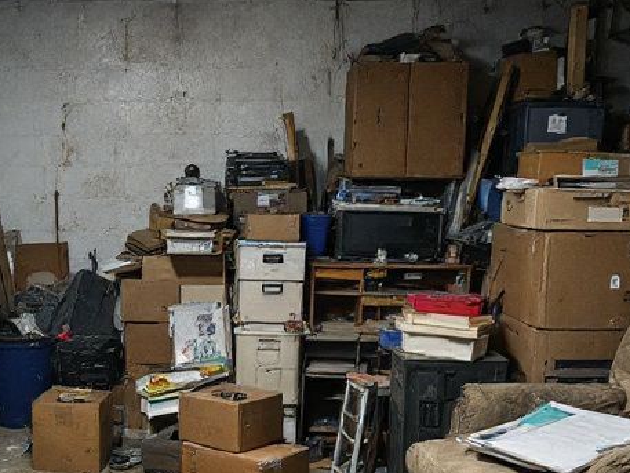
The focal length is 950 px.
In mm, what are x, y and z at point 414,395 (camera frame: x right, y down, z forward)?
(424, 709, 4300)

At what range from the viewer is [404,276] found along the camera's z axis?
557 cm

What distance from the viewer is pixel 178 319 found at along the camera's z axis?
17.7 feet

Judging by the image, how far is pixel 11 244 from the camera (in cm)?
627

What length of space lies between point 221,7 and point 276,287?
2198 millimetres

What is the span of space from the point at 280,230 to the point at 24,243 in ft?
6.90

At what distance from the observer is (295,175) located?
593cm

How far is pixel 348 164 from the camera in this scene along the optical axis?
19.2 feet

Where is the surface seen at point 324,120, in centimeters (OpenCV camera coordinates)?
(3, -75, 652)

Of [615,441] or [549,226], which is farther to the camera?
[549,226]

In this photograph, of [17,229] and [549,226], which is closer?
[549,226]

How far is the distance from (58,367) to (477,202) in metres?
2.63

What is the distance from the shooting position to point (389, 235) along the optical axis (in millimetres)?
5442

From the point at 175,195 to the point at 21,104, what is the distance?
1.56 meters

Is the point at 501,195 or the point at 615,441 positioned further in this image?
the point at 501,195

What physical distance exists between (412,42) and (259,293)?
6.15 ft

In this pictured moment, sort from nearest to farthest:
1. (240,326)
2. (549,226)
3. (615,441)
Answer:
(615,441) → (549,226) → (240,326)

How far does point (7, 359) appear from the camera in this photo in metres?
5.34

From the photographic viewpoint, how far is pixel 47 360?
17.8ft

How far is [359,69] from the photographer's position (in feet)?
18.8

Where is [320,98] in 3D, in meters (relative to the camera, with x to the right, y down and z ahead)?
(0.00, -0.89, 6.51)

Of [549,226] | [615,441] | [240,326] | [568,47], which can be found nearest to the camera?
[615,441]

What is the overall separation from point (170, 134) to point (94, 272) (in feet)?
3.50
